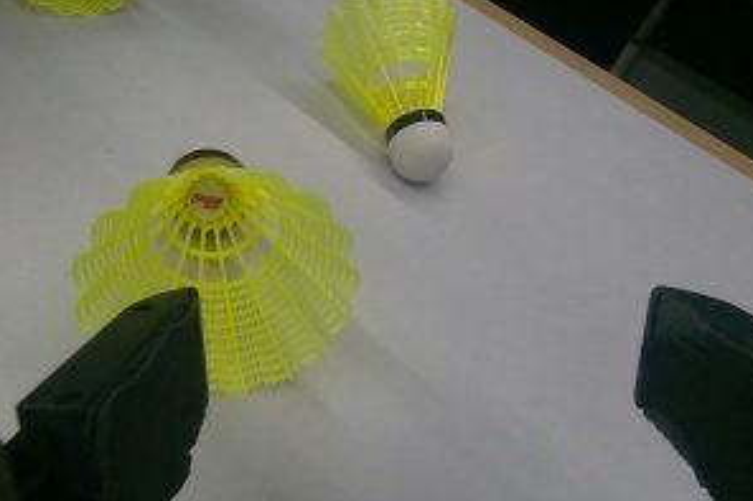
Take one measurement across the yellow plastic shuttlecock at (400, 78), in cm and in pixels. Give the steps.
Physical size ≈ 4.9 cm
Opposite edges: (336, 77), (445, 79)
Apparent size = √((445 − 336)² + (79 − 77)²) = 109 px
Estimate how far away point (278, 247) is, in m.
0.163
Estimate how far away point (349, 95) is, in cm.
27.2
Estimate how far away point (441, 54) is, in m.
0.237
